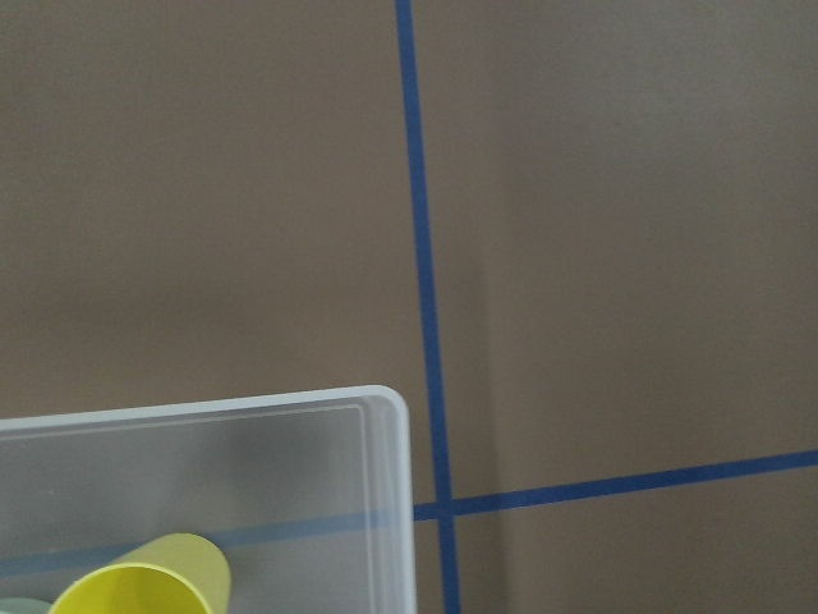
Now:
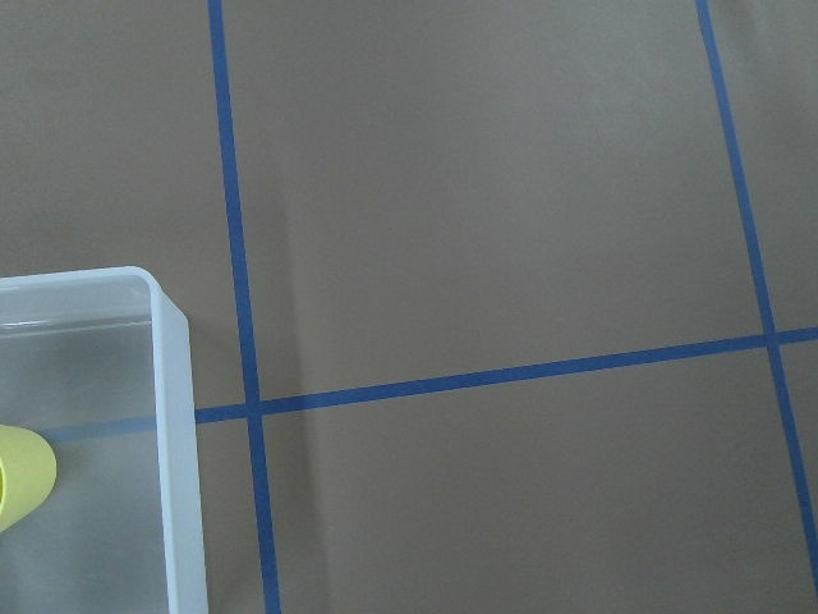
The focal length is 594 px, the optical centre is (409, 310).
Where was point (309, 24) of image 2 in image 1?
[508, 51]
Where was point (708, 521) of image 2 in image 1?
out of view
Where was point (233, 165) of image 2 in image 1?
[422, 221]
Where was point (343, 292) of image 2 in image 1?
[545, 373]
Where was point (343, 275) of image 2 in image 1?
[545, 354]
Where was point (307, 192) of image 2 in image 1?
[505, 255]
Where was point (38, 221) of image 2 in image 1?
[201, 286]
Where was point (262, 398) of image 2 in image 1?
[454, 496]
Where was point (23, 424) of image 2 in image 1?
[189, 526]
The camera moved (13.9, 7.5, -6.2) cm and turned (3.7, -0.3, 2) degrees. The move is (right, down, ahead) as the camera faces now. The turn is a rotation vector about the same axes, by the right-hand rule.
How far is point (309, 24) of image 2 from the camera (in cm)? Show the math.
In image 1: (508, 51)
Lens distortion: small
Without the rotation = (508, 51) rotated by (-3.7, 0.3, -2) degrees = (500, 92)
Disparity in x = 500 - 309 = 191 px
Pixels from centre = 500 - 409 = 91 px
Depth = (focal length * move right - pixels from centre * move ahead) / disparity = (594 * 13.9 - 91 * (-6.2)) / 191 = (8256.6 - (-564.2)) / 191 = 8820.8 / 191 = 46.2 cm
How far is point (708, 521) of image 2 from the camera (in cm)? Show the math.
In image 1: out of view, so can't triangulate
Estimated depth: about 44.7 cm
